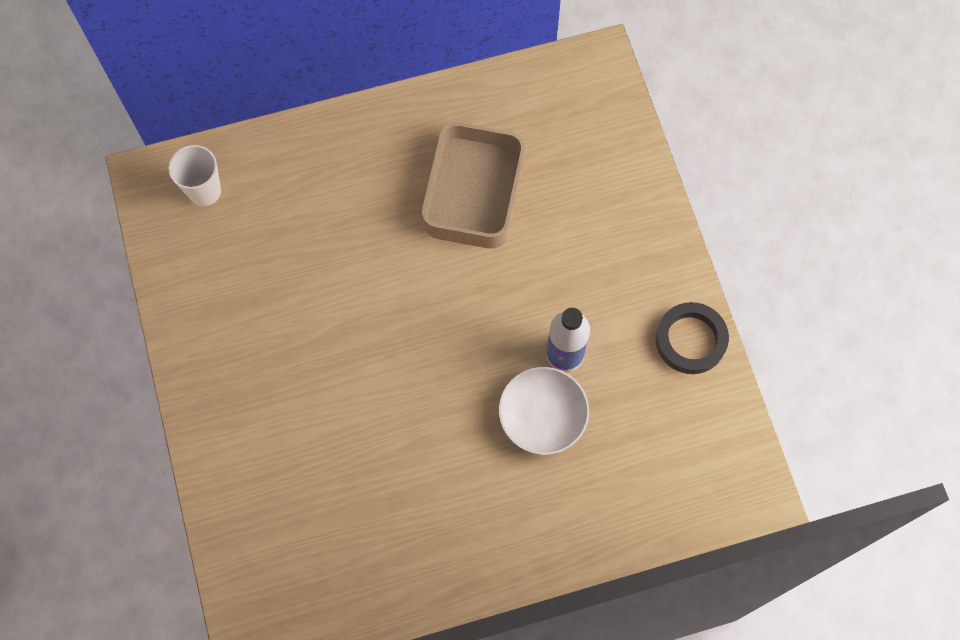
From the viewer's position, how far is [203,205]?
6.829 feet

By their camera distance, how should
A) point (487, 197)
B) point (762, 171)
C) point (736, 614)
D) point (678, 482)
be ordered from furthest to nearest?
point (762, 171) > point (736, 614) > point (487, 197) > point (678, 482)

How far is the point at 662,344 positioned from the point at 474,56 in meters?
1.05

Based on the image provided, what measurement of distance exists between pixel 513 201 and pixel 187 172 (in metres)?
0.53

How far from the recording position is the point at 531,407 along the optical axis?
1.97 meters

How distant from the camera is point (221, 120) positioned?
107.62 inches

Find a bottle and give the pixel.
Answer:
[567, 340]

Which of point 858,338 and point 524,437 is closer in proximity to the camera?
point 524,437

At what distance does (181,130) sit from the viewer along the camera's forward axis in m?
2.73

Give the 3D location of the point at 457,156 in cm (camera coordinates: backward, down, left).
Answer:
(-211.0, -26.8, 3.7)

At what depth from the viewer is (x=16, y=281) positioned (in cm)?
287.6

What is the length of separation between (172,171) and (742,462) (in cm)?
98.6

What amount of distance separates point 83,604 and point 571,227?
1.34 metres

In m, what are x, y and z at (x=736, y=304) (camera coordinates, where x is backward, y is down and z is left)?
(-2.853, -0.034, -0.568)

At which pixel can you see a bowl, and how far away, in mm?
[544,410], 1968 mm

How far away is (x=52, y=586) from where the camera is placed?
265.7 centimetres

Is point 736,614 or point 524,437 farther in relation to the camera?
point 736,614

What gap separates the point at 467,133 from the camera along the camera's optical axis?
209.7 centimetres

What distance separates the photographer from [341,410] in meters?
1.97
